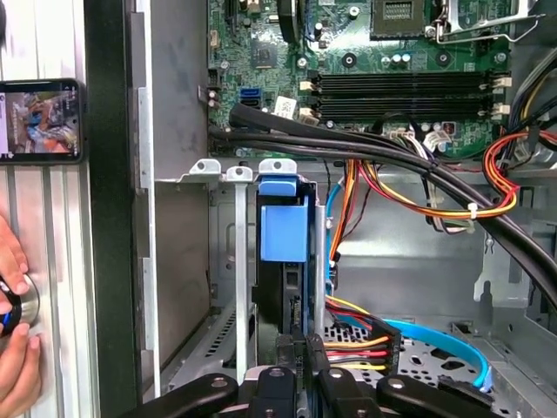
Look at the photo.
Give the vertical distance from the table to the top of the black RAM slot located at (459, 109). 2.2 cm
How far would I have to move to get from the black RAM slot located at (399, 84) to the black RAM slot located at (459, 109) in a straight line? 5.1 cm
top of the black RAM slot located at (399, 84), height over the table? 2.2 cm
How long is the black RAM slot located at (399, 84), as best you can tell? 13.4 cm
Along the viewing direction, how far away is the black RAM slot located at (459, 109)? 27.4 cm
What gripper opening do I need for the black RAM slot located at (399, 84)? 1.8 cm
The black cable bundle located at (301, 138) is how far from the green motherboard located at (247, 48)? 12.2 cm
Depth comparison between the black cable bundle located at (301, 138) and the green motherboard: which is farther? the green motherboard
